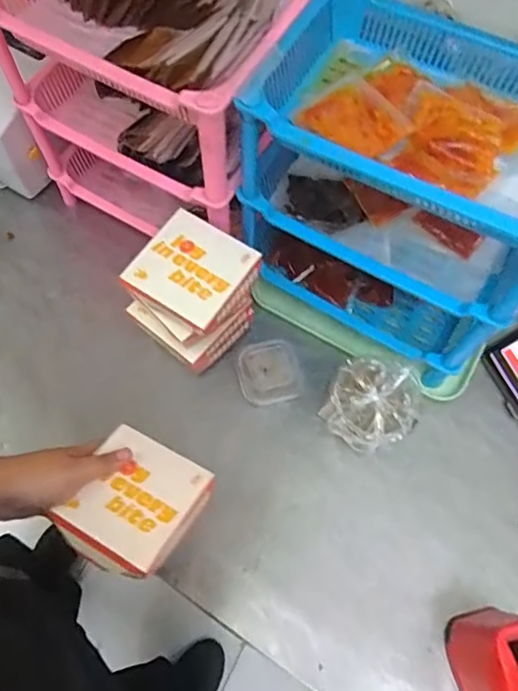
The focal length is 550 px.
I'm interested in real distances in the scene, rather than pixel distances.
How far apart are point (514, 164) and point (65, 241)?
0.588 metres

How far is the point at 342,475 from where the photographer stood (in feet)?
2.229

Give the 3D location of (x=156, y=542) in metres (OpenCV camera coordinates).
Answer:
(-0.087, 0.162, 0.466)

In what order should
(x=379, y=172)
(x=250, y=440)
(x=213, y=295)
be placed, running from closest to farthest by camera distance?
(x=379, y=172)
(x=213, y=295)
(x=250, y=440)

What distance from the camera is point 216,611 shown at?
0.619 m

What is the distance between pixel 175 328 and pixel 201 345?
55 millimetres

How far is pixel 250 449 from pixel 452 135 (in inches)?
16.27

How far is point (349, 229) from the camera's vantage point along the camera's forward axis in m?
0.629

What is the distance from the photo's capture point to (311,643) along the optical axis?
609mm

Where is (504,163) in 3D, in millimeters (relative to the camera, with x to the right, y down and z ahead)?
(219, -165, 500)

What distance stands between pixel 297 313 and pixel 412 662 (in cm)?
41.0

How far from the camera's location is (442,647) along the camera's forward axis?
0.621 metres

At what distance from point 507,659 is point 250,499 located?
28.6 cm

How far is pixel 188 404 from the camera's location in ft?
2.293

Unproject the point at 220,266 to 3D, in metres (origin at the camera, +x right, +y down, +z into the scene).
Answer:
(-0.043, -0.085, 0.578)

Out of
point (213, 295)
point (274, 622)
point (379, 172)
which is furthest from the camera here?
point (274, 622)

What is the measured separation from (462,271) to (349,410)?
0.649 ft

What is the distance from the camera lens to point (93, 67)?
0.498 m

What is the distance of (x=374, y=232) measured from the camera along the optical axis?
0.631 m

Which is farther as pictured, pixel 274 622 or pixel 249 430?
pixel 249 430

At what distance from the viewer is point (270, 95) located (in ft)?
1.616

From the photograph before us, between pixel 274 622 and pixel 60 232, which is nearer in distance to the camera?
pixel 274 622

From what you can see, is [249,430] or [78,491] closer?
[78,491]
